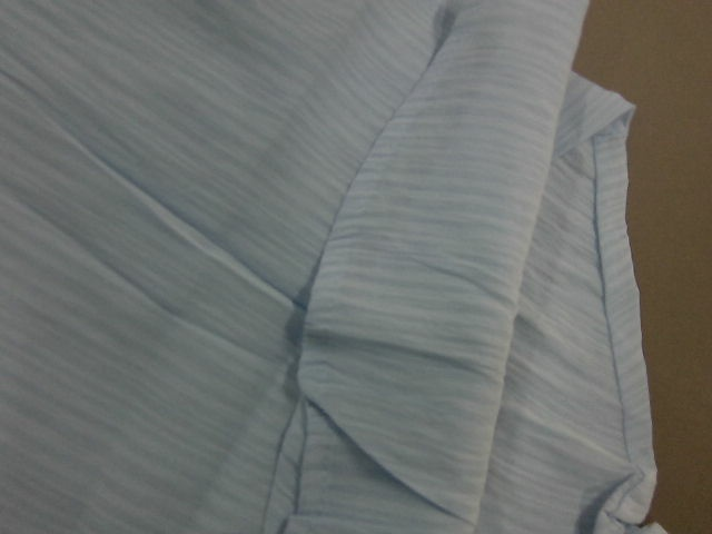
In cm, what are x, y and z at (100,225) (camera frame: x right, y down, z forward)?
(-8.0, -1.2, 16.0)

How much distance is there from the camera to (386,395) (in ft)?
0.546

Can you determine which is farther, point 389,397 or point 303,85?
point 303,85

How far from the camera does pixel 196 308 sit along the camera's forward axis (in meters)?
0.162

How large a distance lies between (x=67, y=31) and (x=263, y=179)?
0.079 metres

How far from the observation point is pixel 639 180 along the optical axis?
218mm

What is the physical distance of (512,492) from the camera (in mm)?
178

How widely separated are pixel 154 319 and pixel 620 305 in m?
0.172

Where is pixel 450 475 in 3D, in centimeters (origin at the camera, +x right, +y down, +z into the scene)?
(2.9, 6.6, 16.2)

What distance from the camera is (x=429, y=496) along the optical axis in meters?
0.161

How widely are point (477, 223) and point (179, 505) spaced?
0.425ft

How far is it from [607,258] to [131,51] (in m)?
0.191

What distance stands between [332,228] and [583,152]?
11.3 centimetres

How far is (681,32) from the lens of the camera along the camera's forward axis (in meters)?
0.242

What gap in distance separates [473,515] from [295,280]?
0.093m

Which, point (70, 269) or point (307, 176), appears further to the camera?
point (307, 176)

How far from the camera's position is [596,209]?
209 mm

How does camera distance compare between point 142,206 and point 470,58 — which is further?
point 470,58

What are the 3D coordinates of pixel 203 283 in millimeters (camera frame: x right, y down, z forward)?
(-49, 6, 164)

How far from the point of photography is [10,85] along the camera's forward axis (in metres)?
0.161

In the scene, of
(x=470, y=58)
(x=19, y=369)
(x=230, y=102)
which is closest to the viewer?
(x=19, y=369)

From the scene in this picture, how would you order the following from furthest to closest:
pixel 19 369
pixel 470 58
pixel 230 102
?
pixel 470 58, pixel 230 102, pixel 19 369

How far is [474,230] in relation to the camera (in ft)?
0.586
